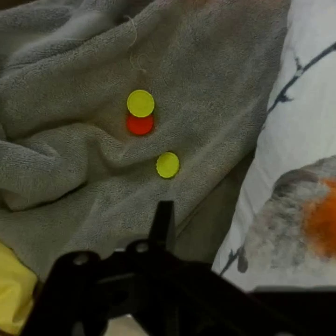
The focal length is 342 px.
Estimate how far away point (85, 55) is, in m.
0.363
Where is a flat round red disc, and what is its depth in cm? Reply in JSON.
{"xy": [140, 125], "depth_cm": 41.0}
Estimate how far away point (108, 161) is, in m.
0.419
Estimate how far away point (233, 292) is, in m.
0.087
